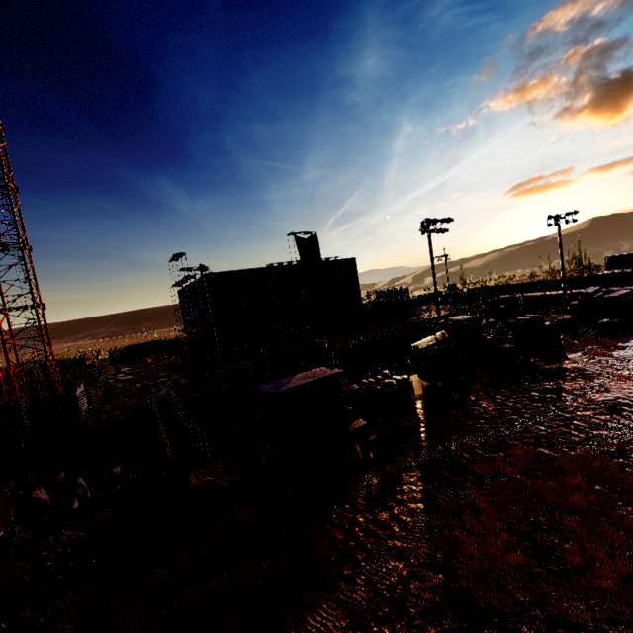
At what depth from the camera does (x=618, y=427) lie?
12.8 m

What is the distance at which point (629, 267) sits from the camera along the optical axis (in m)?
54.2

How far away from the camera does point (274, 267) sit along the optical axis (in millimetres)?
45000

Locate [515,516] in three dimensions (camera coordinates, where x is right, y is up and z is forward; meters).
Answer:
(5.79, -5.82, 9.20)

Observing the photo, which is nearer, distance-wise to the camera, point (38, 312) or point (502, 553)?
point (502, 553)

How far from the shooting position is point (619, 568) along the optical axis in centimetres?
718

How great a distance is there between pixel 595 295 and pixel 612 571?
99.3 feet

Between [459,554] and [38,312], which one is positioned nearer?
[459,554]

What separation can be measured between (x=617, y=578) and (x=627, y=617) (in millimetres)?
750

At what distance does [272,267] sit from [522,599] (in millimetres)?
41521

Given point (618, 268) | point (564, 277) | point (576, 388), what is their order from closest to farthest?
point (576, 388) < point (564, 277) < point (618, 268)

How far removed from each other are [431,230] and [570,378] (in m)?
12.5

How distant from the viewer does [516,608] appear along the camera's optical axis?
22.4ft

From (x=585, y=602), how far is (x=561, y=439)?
7.32 meters

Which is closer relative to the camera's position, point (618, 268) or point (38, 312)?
point (38, 312)

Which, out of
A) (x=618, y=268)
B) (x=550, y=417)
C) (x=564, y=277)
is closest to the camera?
(x=550, y=417)

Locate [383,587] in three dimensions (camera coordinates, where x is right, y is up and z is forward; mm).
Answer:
(1636, -6651, 7754)

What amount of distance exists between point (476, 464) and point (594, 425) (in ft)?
19.6

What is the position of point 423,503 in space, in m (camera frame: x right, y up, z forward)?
(3.51, -6.13, 10.36)

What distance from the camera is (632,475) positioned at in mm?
10039

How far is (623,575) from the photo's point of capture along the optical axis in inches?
280

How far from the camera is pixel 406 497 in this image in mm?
10766

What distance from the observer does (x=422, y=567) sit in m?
8.13
